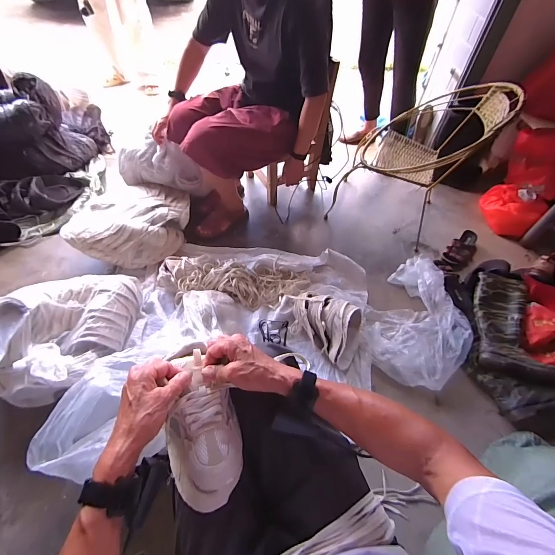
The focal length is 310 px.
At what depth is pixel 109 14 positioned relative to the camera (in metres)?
2.00

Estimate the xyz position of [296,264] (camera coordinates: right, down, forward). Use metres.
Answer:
(0.078, -0.052, 1.259)

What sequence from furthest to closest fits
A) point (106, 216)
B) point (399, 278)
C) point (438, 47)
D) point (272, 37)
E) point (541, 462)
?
point (438, 47) > point (399, 278) > point (106, 216) > point (272, 37) > point (541, 462)

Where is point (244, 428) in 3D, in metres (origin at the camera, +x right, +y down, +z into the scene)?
(-0.053, 0.240, 0.495)

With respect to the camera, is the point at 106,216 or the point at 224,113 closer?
the point at 224,113

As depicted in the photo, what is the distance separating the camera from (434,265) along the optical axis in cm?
129.4

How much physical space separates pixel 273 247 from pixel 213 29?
0.85m

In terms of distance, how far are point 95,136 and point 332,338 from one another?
162.1 centimetres

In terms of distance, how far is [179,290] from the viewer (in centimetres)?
113.1

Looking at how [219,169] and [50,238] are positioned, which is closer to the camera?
[219,169]

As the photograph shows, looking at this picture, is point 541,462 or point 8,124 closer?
point 541,462

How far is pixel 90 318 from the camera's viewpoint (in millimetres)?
966

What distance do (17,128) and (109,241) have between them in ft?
2.50

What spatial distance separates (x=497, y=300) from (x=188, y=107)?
1366mm

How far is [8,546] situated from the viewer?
0.77m

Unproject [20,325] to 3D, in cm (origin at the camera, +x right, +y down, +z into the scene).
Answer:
(-70.3, 13.1, 84.8)

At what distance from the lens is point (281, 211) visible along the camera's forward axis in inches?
63.32

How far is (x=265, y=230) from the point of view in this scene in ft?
4.66

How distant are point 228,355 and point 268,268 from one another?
0.82 m

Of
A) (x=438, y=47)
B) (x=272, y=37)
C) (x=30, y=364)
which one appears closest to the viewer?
(x=30, y=364)

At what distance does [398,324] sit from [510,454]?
0.47 meters

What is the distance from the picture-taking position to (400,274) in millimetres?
1323

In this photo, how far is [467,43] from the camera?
1529 millimetres
